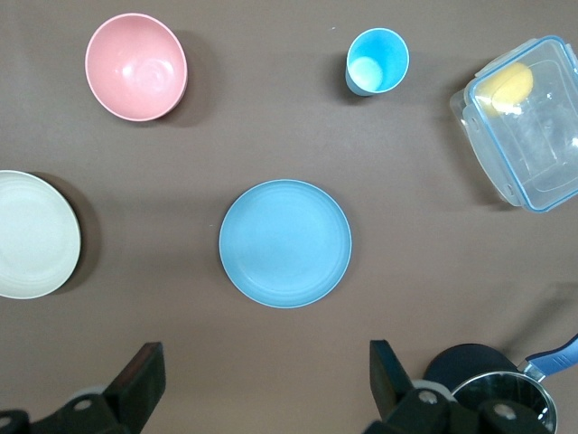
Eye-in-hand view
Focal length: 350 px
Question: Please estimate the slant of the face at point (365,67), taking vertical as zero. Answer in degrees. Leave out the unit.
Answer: 89

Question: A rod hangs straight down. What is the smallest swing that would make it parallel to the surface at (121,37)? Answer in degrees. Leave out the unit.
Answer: 47

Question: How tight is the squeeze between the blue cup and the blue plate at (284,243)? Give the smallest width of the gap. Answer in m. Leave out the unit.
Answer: 0.14

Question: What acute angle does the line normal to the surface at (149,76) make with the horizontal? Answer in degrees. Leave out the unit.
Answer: 86

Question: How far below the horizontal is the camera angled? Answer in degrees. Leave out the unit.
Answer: 82

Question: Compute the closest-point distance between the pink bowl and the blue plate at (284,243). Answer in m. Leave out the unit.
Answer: 0.16

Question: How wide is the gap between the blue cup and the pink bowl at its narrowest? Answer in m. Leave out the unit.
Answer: 0.21

